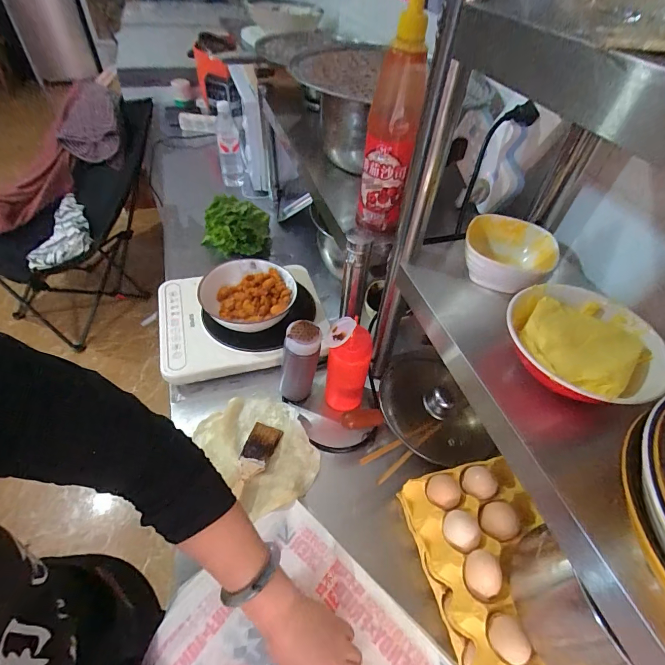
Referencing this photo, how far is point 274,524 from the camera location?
0.499 m

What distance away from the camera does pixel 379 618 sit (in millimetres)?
439

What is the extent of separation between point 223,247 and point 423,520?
0.739 metres

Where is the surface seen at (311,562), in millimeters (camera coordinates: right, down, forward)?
(-26, 292, 468)

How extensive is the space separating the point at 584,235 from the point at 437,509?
41.7 centimetres

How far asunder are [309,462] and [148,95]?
1572 millimetres

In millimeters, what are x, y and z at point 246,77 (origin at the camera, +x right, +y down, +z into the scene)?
(-212, -628, 910)

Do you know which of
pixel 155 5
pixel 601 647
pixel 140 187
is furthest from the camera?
pixel 155 5

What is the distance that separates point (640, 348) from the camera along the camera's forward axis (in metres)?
0.347

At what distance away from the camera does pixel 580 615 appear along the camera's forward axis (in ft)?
1.127

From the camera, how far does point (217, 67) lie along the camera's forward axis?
117.4 centimetres

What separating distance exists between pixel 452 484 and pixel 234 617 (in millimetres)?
303

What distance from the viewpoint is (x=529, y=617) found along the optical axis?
38.1cm

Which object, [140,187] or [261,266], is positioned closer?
[261,266]

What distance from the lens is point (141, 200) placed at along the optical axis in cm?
175.3

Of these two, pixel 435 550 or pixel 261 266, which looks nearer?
pixel 435 550

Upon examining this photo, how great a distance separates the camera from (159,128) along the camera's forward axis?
137.7 cm

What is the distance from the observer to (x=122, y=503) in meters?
1.070

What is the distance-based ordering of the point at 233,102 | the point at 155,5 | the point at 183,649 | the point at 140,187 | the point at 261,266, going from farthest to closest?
1. the point at 155,5
2. the point at 140,187
3. the point at 233,102
4. the point at 261,266
5. the point at 183,649

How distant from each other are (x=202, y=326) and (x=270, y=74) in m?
0.618

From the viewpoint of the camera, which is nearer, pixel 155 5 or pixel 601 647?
pixel 601 647

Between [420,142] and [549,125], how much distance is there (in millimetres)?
199

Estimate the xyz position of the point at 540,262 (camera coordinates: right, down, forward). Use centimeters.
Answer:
(26.2, -8.8, 46.4)
